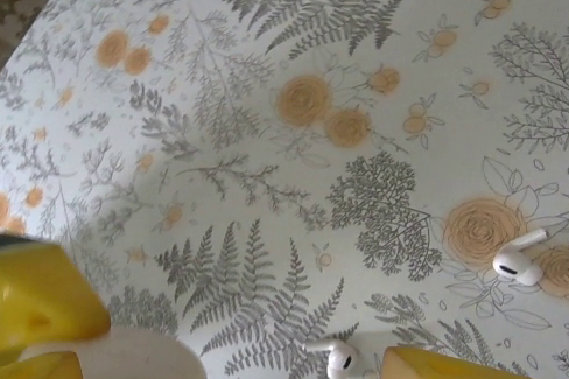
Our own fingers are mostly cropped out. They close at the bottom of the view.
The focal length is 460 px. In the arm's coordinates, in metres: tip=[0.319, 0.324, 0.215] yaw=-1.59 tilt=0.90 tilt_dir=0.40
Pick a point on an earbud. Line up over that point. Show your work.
Earbud: pixel (343, 356)
Where the gripper would land: (387, 365)
Offset right in the picture: about -0.021 m
Offset up in the picture: about 0.005 m
Picture right, in the arm's axes = (cos(yaw), sin(yaw)) = (cos(-1.59), sin(-1.59)) = (-0.019, -1.000)
Picture up, in the arm's axes = (-sin(yaw), cos(yaw)) = (1.000, -0.019)
Move = offset right * picture right + offset up * picture up = -0.021 * (-0.019, -1.000) + 0.005 * (1.000, -0.019) = (0.005, 0.021) m
New position = tip + move = (0.319, 0.324) + (0.005, 0.021) = (0.324, 0.345) m
Distance to move = sqrt(0.005^2 + 0.021^2) = 0.022 m
Lined up to begin with (within 0.02 m)? 0.022 >= 0.02, so no
